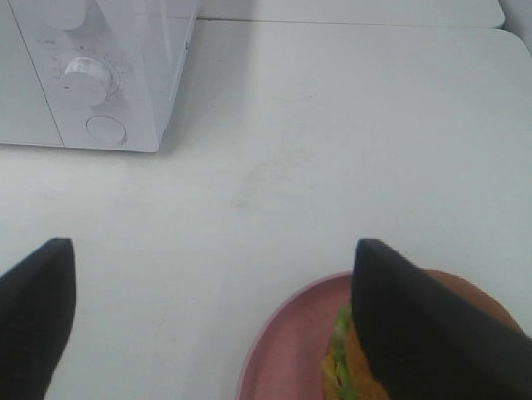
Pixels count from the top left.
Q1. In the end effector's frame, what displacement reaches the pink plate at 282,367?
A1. Right 4.8 cm, then down 19.2 cm, then forward 16.1 cm

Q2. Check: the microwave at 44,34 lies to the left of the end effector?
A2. Yes

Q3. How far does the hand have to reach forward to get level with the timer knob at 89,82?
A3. 27.9 cm

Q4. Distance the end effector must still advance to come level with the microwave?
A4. 28.4 cm

